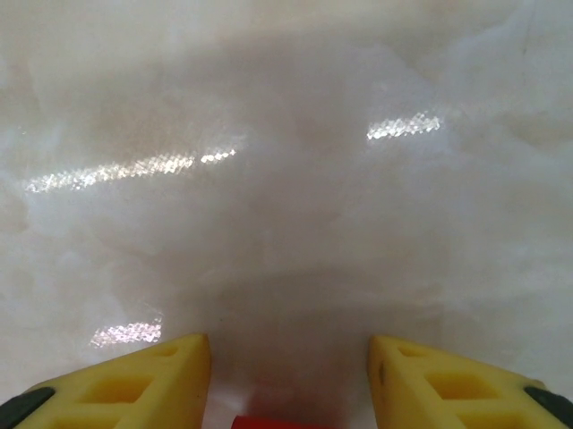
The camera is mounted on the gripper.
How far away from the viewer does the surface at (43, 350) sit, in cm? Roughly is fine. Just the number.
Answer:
10
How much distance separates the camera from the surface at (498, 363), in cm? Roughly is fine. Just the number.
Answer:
9
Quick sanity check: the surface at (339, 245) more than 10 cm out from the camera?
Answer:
No
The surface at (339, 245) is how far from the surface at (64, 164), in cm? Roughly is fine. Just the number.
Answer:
7
